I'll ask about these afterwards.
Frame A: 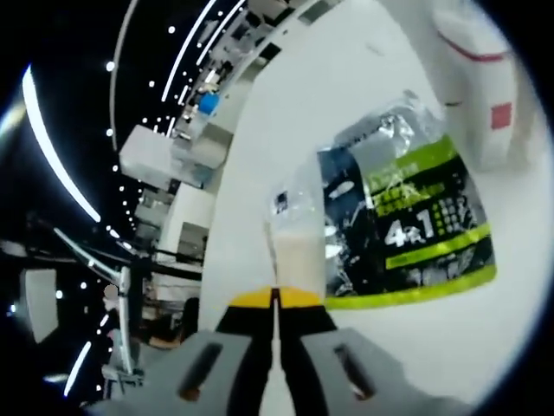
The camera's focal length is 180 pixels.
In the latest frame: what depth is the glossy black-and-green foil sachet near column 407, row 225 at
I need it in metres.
The camera is 0.090 metres from the glossy black-and-green foil sachet near column 407, row 225.
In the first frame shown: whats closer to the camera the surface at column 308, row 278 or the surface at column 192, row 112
Should be the surface at column 308, row 278.
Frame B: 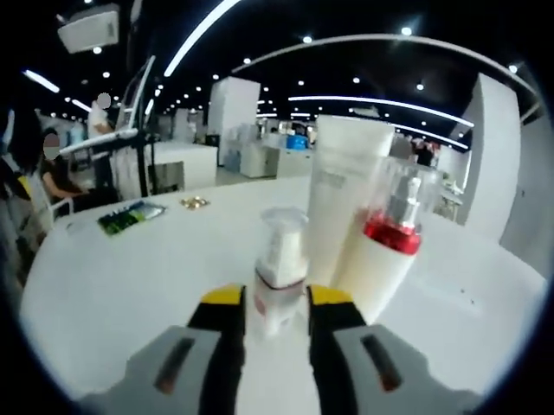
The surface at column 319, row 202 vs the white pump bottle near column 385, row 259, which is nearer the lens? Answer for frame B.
The white pump bottle near column 385, row 259.
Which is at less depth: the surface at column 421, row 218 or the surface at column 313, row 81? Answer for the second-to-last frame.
The surface at column 421, row 218 sits closer.
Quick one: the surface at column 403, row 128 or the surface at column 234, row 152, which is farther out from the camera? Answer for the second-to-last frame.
The surface at column 234, row 152 is farther.
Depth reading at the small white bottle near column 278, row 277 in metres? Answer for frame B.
0.100 metres, roughly.
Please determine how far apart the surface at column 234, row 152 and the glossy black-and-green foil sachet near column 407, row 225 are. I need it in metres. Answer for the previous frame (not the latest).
They're about 0.439 metres apart.
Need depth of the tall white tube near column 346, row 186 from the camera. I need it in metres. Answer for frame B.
The camera is 0.112 metres from the tall white tube near column 346, row 186.
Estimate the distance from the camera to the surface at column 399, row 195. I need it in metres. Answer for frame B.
Approximately 0.085 metres.
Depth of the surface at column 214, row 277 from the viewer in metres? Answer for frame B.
Estimated at 0.200 metres.
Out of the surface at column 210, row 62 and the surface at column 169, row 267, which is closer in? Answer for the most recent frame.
It's the surface at column 169, row 267.
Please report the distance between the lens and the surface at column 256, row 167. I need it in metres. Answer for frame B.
Looks like 3.621 metres.
